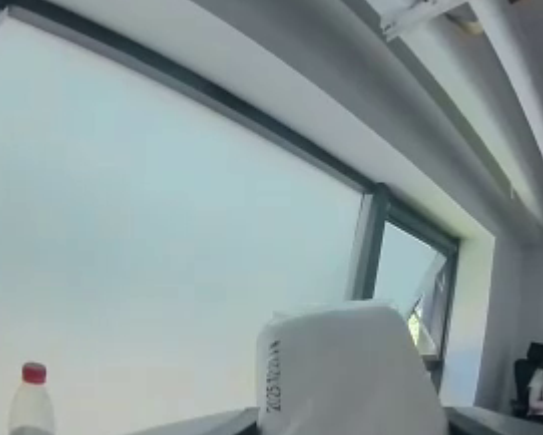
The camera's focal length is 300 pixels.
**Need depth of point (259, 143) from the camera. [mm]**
About 1211 millimetres

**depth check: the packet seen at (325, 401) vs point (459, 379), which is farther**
Point (459, 379)

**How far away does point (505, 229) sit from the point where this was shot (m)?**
About 1.795 metres

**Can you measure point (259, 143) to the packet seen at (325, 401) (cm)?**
About 118.0 centimetres

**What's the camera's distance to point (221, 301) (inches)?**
About 41.3 inches

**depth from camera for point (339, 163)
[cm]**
About 132.9 centimetres

